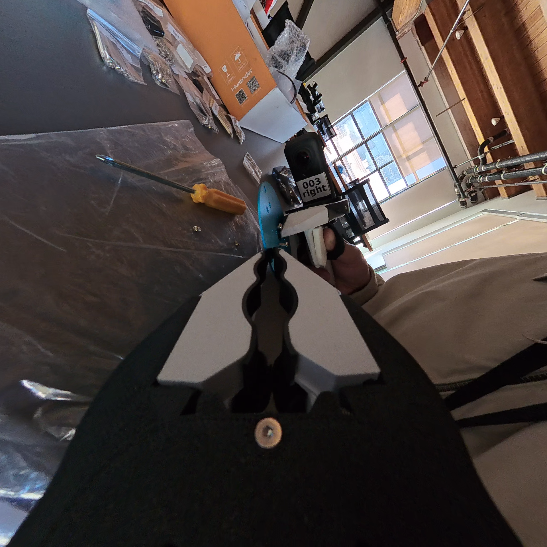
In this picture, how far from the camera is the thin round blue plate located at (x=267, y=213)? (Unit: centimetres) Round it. 16 centimetres
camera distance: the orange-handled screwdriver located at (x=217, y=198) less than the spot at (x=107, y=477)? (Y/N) N
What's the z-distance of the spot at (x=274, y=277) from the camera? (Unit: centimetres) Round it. 27 centimetres
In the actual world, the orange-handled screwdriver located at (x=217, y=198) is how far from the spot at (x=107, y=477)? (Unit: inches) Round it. 8 inches
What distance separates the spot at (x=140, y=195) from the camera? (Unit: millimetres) 158 millimetres
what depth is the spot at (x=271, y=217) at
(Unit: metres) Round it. 0.16 metres
